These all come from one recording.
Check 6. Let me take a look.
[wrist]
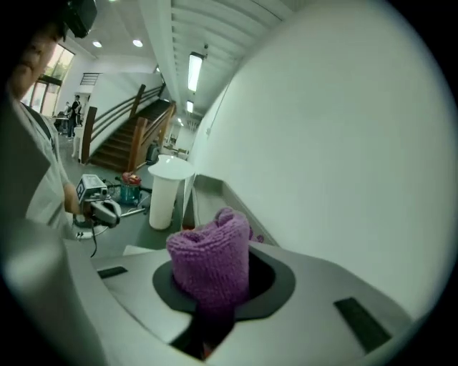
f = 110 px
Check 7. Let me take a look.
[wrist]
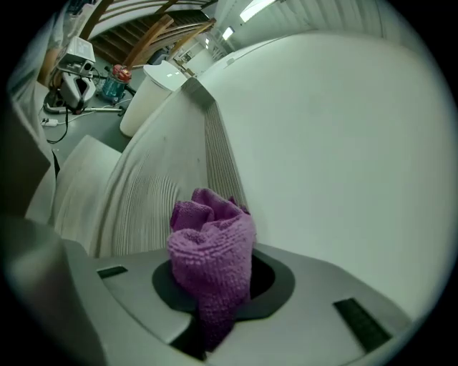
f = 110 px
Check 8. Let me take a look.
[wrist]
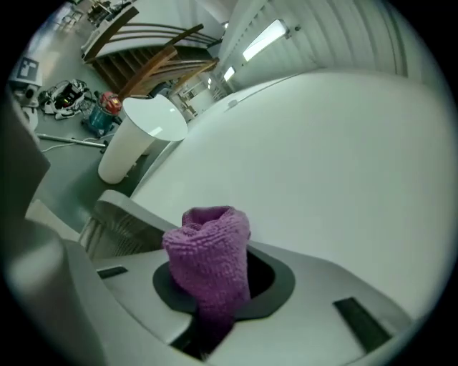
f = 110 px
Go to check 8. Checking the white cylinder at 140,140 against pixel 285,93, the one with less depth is pixel 285,93.
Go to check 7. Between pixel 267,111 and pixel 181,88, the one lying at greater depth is pixel 181,88.
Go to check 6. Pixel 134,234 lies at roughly 93.3 cm from the camera.
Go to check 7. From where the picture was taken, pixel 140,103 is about 70.5 cm away.
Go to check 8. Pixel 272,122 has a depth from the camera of 30.3 cm.
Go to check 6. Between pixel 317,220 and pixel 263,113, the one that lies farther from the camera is pixel 263,113.
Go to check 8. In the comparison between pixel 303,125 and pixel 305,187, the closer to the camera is pixel 305,187.
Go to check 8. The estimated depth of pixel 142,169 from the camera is 119.7 cm.
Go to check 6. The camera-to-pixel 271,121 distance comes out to 31.4 cm.
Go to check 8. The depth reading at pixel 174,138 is 83.5 cm.
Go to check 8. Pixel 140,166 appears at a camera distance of 118.3 cm.
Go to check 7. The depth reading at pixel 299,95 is 16.7 cm.
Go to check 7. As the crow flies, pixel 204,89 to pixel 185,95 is 7.3 cm.
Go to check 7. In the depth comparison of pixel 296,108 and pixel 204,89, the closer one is pixel 296,108.
